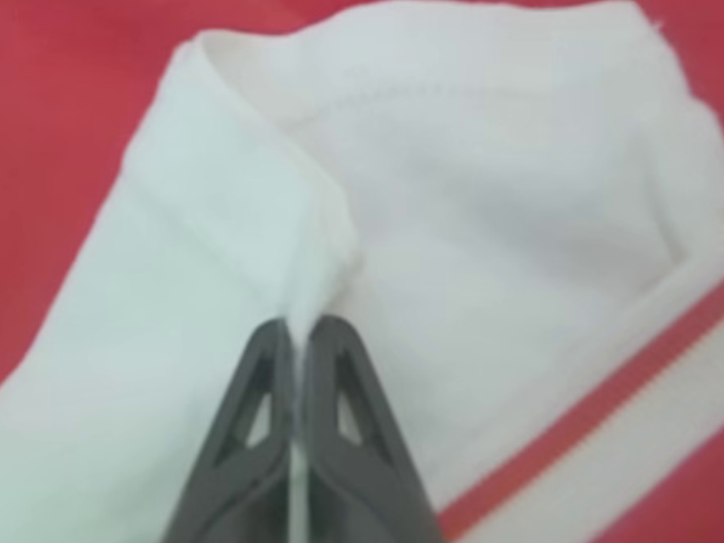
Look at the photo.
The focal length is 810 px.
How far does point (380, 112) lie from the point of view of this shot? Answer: Estimated at 0.131 metres.
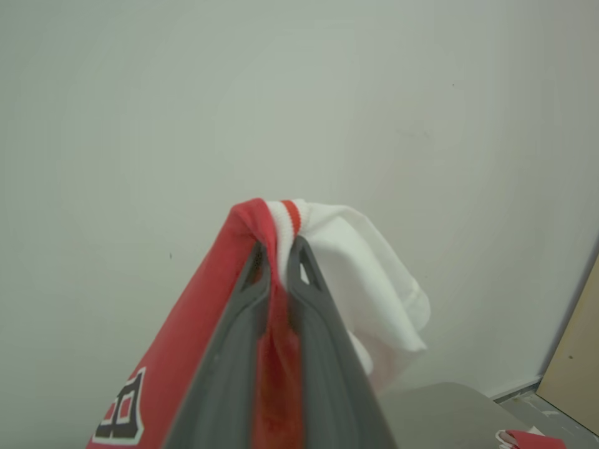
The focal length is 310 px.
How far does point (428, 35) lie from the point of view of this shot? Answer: Estimated at 0.573 metres.
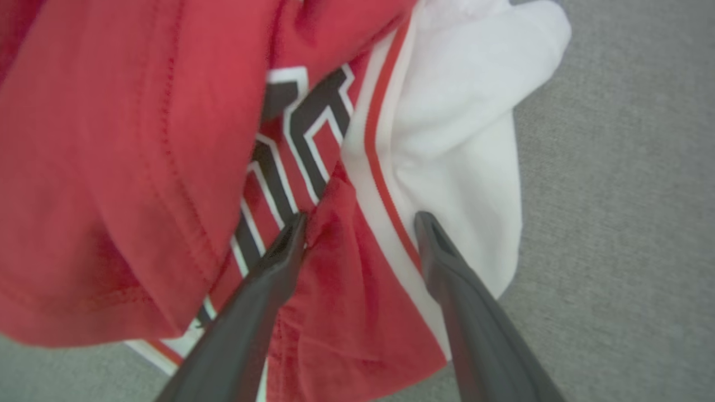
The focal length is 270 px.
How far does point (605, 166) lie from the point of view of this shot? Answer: Estimated at 0.101 metres.
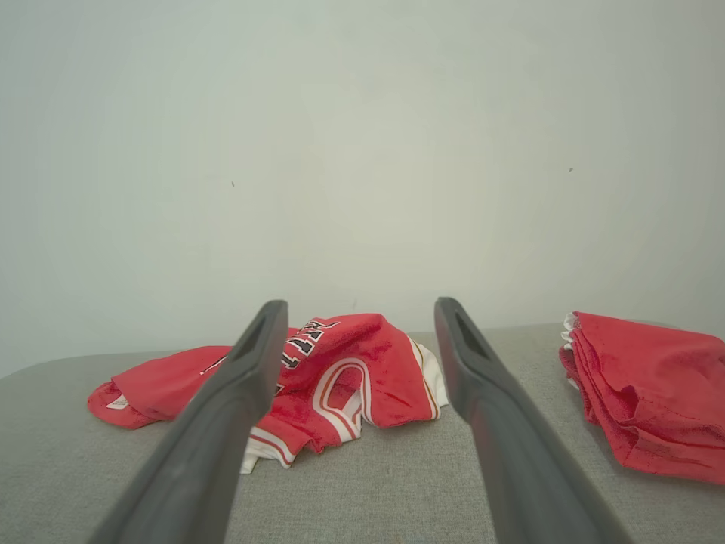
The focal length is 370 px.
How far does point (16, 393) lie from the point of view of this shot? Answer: Estimated at 0.507 metres.
